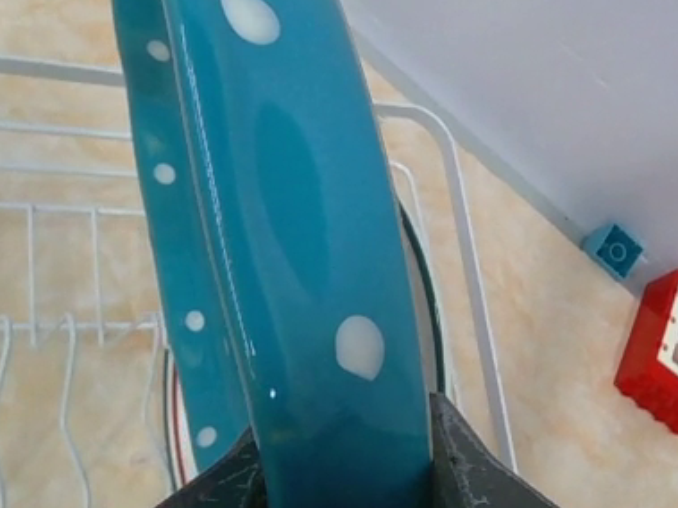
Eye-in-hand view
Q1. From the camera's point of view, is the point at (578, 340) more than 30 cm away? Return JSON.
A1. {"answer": true}

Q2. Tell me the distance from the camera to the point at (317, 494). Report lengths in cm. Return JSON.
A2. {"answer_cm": 10.1}

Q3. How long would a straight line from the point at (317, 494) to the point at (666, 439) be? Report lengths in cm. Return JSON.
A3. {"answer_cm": 48.7}

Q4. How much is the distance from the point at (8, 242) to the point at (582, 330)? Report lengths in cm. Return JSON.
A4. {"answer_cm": 36.3}

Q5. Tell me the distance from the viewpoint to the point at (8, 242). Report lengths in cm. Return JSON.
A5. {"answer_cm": 39.5}

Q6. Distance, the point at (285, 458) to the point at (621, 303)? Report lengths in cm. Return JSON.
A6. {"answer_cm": 49.9}

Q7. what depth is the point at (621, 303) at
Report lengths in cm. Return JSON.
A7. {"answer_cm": 55.1}

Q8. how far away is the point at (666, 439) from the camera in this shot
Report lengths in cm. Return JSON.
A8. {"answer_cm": 51.9}

